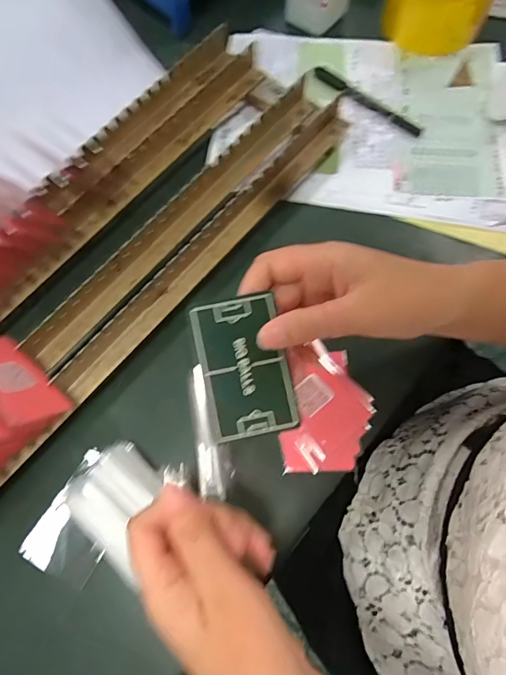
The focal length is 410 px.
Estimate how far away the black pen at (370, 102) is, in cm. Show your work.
Opposite edges: (314, 69), (420, 134)
True span parallel to the image plane ≈ 13.1 cm
Span in pixels = √((420 - 314)² + (134 - 69)²) = 124 px
Depth = focal length · true span / span in pixels = 410 · 13.1 / 124 = 43.3 cm
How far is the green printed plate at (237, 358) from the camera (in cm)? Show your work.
Opposite edges: (228, 299), (259, 435)
True span parallel to the image plane ≈ 8.3 cm
Span in pixels = √((259 - 228)² + (435 - 299)²) = 139 px
Depth = focal length · true span / span in pixels = 410 · 8.3 / 139 = 24.5 cm
